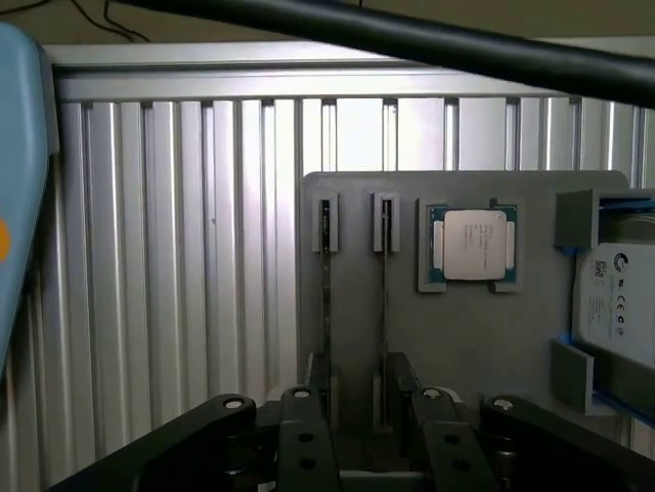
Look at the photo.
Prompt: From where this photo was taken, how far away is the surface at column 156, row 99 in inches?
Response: roughly 10.3 inches

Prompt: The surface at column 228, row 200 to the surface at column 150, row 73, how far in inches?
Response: roughly 3.9 inches

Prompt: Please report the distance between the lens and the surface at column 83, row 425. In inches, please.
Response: roughly 10.9 inches

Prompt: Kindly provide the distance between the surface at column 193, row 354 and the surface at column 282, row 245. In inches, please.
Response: roughly 3.8 inches

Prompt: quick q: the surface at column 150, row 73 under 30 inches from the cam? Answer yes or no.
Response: yes

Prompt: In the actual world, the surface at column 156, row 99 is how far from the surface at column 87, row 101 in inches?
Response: roughly 1.8 inches

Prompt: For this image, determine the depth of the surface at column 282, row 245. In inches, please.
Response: roughly 10.5 inches

